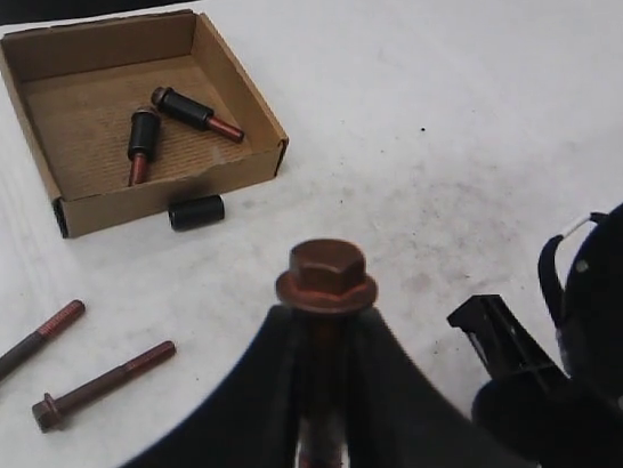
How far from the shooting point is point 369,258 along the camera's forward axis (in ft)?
1.275

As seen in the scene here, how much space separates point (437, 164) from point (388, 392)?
392mm

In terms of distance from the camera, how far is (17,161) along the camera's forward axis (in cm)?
37.7

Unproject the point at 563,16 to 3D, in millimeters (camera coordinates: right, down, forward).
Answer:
(292, -252, 639)

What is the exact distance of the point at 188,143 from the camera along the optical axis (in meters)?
0.414

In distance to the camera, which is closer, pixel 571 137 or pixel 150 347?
pixel 150 347

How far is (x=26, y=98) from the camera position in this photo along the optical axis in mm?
406

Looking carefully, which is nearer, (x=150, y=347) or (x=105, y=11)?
(x=150, y=347)

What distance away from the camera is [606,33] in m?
0.635

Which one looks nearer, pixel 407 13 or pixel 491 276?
pixel 491 276

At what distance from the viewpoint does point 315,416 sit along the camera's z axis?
11.8 centimetres

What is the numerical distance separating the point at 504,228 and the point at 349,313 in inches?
13.88

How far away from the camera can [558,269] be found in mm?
416

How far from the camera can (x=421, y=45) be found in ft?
1.806

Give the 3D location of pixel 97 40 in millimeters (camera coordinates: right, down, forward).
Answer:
(-161, -146, 419)

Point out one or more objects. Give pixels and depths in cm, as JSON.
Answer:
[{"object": "white worktop", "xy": [466, 117], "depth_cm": 49.9}, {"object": "spare sleeve", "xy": [197, 214], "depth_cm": 36.7}, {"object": "cardboard box", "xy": [124, 203], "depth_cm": 34.8}, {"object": "copper-coloured bolt", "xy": [328, 279], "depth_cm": 10.7}]

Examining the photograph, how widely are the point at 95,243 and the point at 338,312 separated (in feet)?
0.937

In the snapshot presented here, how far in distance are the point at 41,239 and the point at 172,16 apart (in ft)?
0.666
